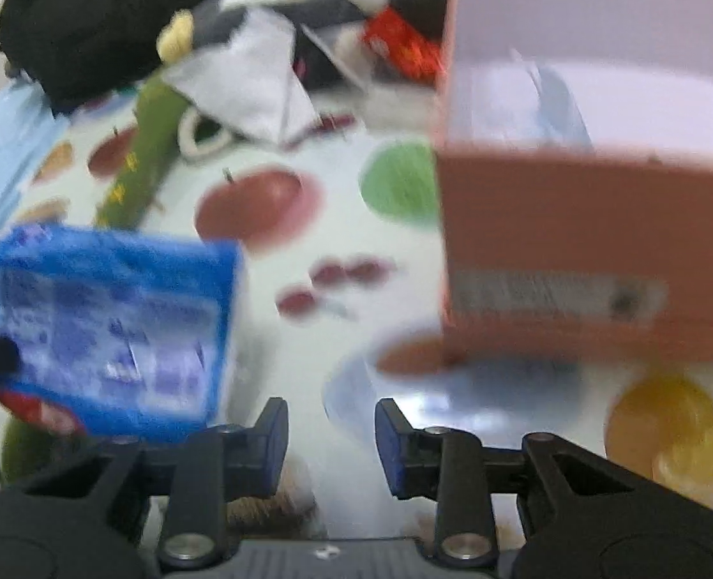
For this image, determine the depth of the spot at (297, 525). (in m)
0.191
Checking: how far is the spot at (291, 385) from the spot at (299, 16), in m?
0.331
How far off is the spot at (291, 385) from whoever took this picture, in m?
0.235
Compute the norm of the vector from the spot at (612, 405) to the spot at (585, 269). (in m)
0.078
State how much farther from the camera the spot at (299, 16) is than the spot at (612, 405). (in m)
0.185
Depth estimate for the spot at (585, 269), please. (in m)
0.162
